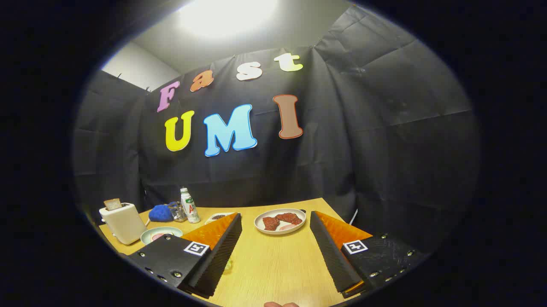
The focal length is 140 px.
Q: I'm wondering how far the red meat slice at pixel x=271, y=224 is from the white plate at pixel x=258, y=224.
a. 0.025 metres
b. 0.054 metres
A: b
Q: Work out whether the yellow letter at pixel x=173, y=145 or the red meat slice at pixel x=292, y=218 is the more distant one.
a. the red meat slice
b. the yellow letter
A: b
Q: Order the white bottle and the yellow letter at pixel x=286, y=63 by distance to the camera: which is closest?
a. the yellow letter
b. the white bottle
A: b
